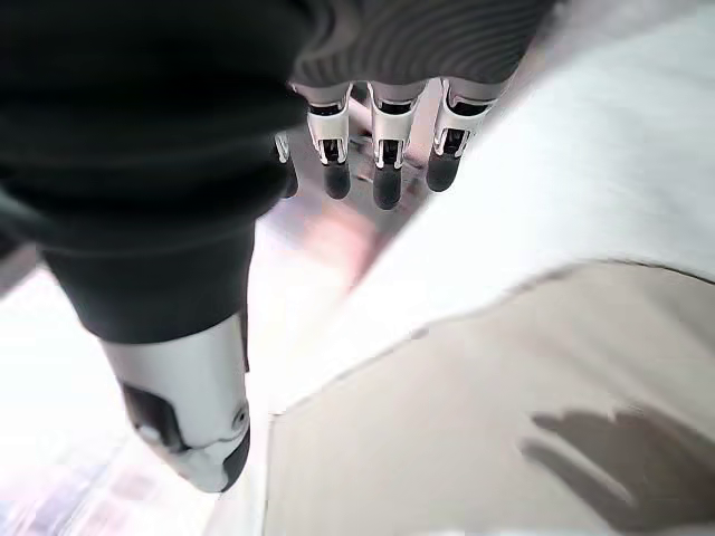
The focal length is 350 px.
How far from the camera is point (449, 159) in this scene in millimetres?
158

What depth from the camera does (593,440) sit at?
0.215 meters

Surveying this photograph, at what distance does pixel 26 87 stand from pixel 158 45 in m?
0.016

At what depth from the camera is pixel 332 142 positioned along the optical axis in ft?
0.545

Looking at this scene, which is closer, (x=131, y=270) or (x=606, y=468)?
(x=131, y=270)

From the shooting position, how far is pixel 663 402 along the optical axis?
19.9 centimetres

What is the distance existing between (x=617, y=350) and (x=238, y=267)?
25.7 centimetres

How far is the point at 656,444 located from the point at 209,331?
0.244 meters

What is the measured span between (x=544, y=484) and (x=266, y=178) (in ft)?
0.845

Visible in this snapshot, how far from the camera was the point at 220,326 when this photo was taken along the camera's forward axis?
80 mm

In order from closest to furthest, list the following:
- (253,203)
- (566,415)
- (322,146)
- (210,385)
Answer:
1. (253,203)
2. (210,385)
3. (322,146)
4. (566,415)

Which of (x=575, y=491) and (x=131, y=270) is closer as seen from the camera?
(x=131, y=270)

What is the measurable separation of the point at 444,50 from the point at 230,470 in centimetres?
12.2

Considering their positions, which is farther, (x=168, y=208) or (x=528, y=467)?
(x=528, y=467)

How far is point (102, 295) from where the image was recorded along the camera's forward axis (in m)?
0.064

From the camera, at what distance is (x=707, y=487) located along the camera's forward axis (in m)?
0.165

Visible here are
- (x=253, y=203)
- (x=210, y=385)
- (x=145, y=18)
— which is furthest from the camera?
(x=210, y=385)

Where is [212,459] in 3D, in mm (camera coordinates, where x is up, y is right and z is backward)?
(-48, -35, -98)

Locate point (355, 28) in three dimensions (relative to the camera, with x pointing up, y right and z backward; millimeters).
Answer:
(46, 3, -63)

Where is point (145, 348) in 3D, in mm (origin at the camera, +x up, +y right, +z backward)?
(-13, -40, -72)

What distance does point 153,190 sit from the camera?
2.10 inches

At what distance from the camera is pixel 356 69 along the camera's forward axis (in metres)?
0.073

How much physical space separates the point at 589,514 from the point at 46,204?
271 mm
